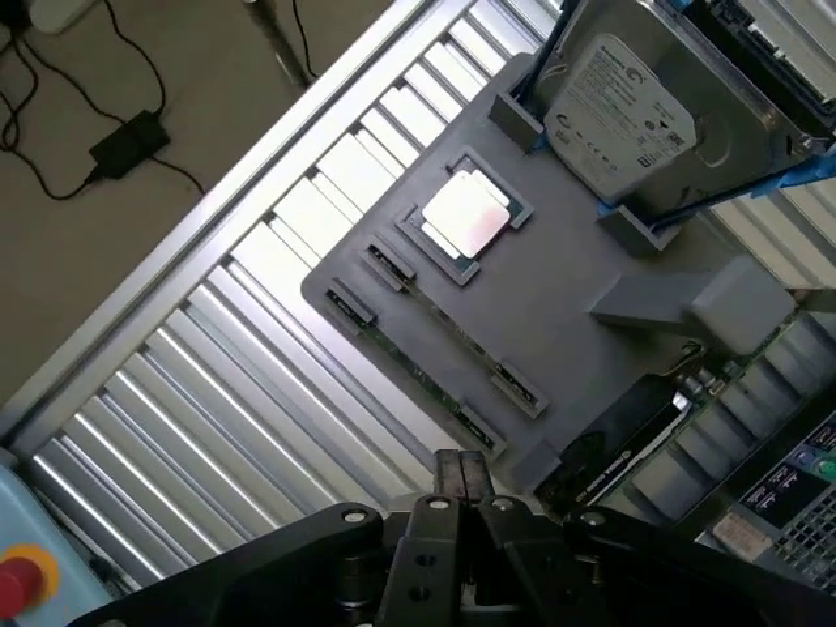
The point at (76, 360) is 0.0 centimetres above the table.
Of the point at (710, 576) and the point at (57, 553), the point at (57, 553) is lower.
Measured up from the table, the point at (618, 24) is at 13.8 centimetres.
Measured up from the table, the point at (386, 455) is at 0.0 centimetres.
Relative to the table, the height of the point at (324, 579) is 23.8 centimetres.
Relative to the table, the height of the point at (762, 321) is 14.8 centimetres.
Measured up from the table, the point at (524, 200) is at 2.0 centimetres.
